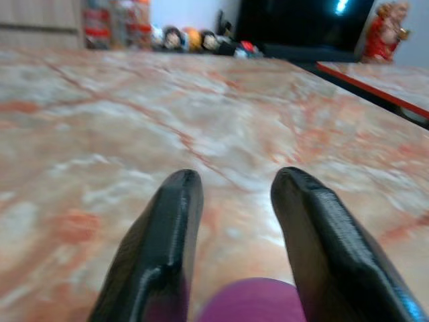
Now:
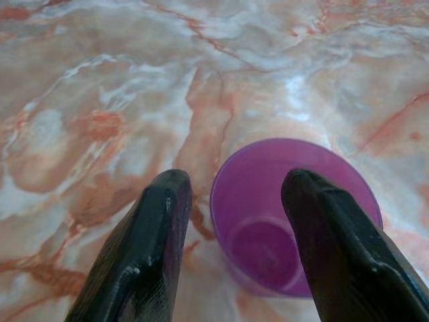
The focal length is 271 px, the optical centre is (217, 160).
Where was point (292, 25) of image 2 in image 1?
[273, 153]
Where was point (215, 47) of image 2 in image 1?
[203, 163]
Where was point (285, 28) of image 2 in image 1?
[266, 154]
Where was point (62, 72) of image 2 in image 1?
[50, 165]
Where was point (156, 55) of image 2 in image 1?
[147, 162]
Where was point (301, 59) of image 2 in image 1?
hidden
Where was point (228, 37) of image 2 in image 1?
[216, 156]
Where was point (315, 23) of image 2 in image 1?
[292, 153]
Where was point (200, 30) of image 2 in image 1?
[191, 145]
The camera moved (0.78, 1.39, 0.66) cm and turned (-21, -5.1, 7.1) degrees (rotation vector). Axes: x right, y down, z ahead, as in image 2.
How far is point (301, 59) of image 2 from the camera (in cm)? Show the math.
In image 1: hidden, so can't triangulate
Depth ~ 31.5 cm
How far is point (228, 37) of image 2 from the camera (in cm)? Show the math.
In image 1: (216, 156)
Lens distortion: small
Without the rotation = (216, 156) rotated by (21, 5.1, -7.1) degrees = (234, 50)
Shift in y = 50 - 37 = 13 px
Pixels from centre = 50 - 160 = -110 px
Depth = (focal length * move down - pixels from centre * move ahead) / shift = (271 * 1.39 - (-110) * 0.66) / 13 = (376.69 - (-72.6)) / 13 = 449.29 / 13 = 34.6 cm
